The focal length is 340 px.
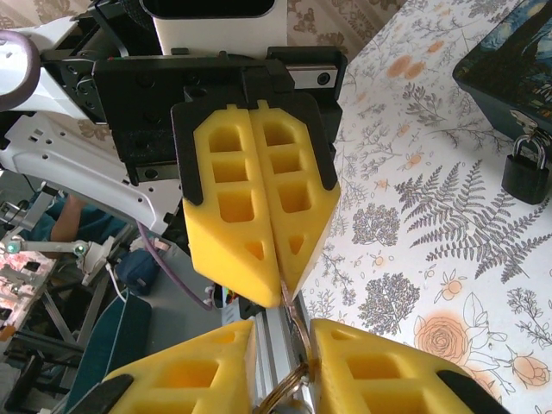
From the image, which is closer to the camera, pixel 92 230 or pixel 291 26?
pixel 291 26

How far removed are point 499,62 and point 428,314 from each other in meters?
0.202

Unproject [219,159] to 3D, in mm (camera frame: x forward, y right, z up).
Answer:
(106, -19, 15)

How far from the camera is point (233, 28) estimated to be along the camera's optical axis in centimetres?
12.1

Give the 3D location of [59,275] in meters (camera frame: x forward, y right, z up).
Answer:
(3.521, -2.319, -0.727)

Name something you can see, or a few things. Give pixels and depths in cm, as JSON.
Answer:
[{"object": "dark-blue painted box", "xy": [510, 60], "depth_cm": 24.2}, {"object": "padlock", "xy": [525, 179], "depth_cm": 24.3}, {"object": "table", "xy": [405, 224], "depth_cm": 33.5}]

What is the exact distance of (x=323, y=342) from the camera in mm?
75

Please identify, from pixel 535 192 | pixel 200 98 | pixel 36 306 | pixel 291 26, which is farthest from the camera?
pixel 36 306

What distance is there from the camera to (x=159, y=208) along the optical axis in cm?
40.8

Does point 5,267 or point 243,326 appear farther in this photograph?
point 5,267

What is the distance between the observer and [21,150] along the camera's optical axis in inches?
13.93

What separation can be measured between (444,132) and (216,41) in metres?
0.304

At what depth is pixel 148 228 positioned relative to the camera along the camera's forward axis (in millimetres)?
428

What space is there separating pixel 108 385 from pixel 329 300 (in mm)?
319

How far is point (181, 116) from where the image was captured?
11.0 cm

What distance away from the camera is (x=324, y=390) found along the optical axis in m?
0.061

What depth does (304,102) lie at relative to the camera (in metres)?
0.121

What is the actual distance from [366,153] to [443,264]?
199mm
